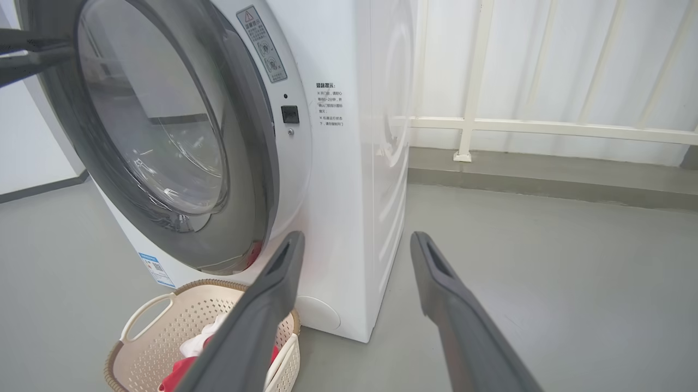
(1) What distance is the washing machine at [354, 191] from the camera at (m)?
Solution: 0.368
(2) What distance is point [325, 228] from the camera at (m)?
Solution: 0.422
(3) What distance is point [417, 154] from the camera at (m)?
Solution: 1.358
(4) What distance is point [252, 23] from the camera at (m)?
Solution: 0.311
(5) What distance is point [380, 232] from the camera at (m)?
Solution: 0.537
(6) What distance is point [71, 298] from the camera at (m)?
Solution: 0.771
